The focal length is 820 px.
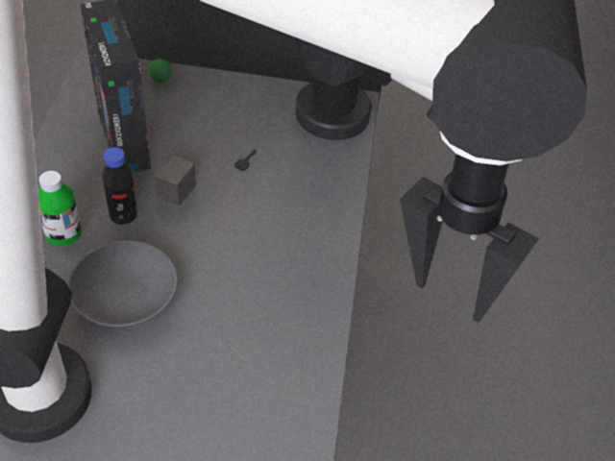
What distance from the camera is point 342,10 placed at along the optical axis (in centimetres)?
53.7

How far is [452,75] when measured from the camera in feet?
1.783

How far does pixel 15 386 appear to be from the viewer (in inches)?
37.60

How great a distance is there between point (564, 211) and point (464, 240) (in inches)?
13.99

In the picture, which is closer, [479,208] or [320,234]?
[479,208]

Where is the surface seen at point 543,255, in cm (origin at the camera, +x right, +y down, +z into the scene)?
(69.2, 7.5, 239.0)

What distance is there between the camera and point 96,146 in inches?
55.32

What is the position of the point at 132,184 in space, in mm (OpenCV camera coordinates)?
(-269, -70, 1251)

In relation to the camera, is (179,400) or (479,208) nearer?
(479,208)

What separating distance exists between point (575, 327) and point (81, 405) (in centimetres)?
156.1

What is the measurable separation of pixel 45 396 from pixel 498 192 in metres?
0.646

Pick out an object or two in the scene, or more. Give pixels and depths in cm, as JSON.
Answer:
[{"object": "ball", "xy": [159, 70], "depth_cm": 149.5}, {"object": "bottle", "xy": [118, 187], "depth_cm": 123.1}, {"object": "block", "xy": [175, 181], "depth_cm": 129.2}]

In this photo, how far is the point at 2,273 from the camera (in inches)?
32.17

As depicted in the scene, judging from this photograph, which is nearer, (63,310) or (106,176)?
(63,310)

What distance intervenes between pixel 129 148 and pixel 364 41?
0.841 meters

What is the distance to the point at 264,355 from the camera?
1155 mm

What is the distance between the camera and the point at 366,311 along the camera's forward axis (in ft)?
7.276

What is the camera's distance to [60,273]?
1.225 m
